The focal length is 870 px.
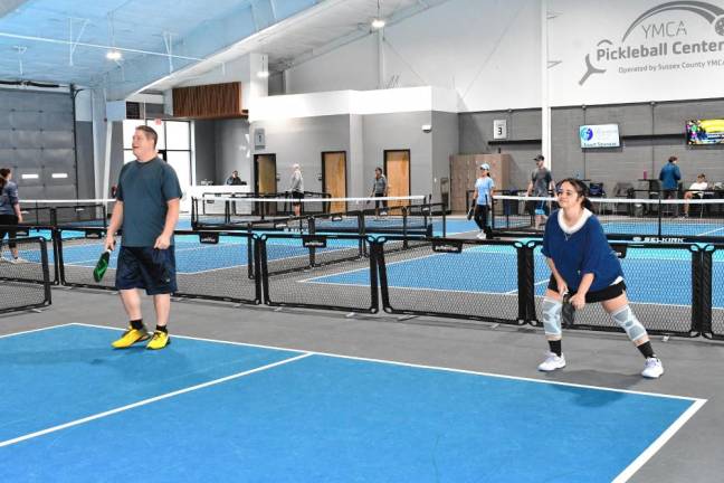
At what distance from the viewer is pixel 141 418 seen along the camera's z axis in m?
6.05

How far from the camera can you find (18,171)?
34344 mm

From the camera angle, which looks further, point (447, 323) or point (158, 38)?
point (158, 38)

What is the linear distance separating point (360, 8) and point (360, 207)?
7735mm

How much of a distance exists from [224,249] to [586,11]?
18.4 meters

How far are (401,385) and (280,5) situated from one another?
23.4 metres

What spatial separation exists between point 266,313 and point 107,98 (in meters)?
27.7

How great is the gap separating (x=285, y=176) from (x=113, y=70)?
26.6ft

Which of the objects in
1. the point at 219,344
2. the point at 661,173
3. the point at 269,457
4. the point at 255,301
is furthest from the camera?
the point at 661,173

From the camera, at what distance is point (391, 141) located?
34.3m

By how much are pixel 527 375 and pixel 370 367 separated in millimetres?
1359

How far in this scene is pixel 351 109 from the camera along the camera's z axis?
3431 cm

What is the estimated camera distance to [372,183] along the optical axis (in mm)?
35031

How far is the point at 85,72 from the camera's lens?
112 feet

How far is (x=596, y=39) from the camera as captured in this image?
3116 centimetres

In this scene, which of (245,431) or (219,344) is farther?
(219,344)

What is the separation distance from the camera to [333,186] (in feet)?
116

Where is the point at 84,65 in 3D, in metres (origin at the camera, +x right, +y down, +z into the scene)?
(-10.66, -6.76, 33.25)

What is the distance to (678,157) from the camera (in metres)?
30.4

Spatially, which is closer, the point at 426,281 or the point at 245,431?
the point at 245,431

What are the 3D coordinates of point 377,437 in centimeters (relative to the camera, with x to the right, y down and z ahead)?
(10, 125, 551)

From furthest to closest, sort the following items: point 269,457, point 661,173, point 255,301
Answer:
point 661,173
point 255,301
point 269,457

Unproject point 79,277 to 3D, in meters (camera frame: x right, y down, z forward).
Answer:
(-4.74, 0.61, 14.55)
